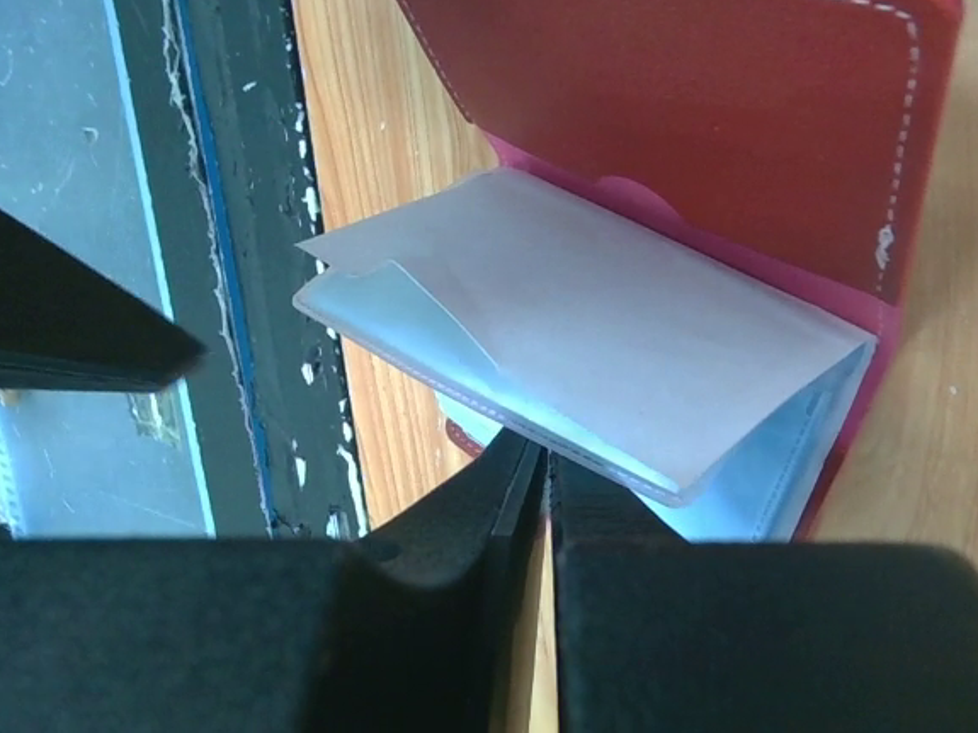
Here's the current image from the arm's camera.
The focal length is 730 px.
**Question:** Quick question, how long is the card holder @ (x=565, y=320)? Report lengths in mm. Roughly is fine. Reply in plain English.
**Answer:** 100 millimeters end to end.

